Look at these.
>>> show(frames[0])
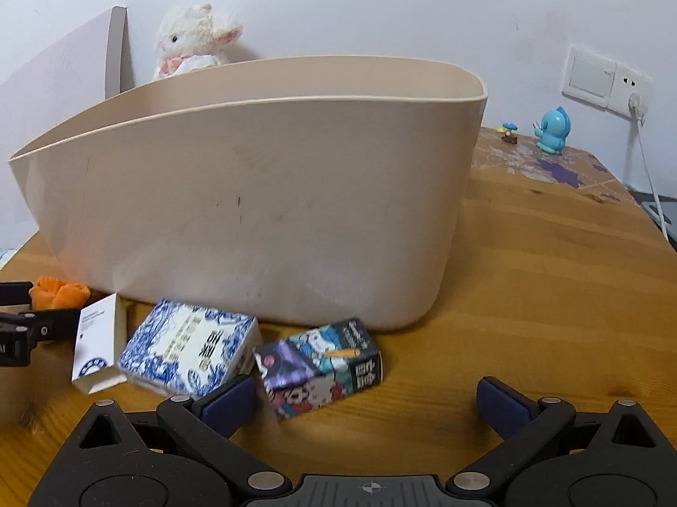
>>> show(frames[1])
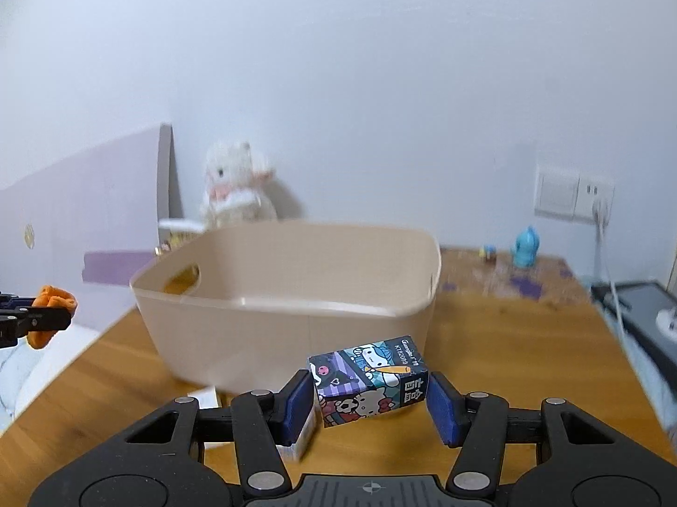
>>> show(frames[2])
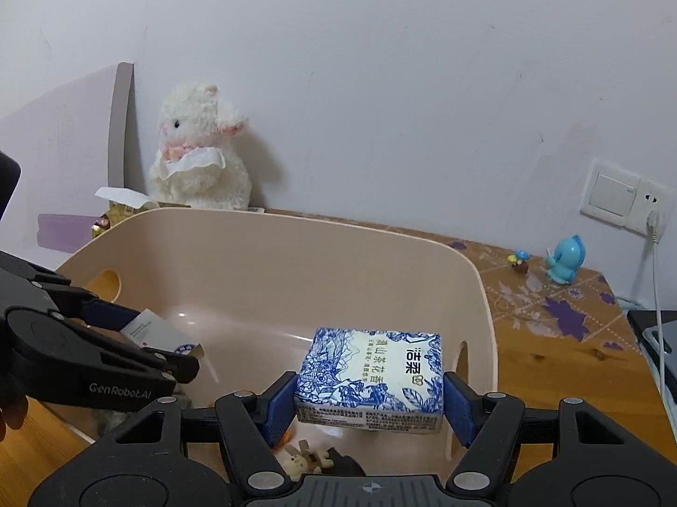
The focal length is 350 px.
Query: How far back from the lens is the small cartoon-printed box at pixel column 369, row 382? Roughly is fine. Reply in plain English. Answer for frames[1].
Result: The z-distance from the camera to the small cartoon-printed box at pixel column 369, row 382 is 13 cm.
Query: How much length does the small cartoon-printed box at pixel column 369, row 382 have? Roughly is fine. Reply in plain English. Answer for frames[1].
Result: The true length of the small cartoon-printed box at pixel column 369, row 382, not its pixel size, is 4 cm.
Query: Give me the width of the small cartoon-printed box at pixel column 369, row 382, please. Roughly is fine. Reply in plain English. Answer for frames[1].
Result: To grasp the small cartoon-printed box at pixel column 369, row 382, the gripper must open about 3 cm.
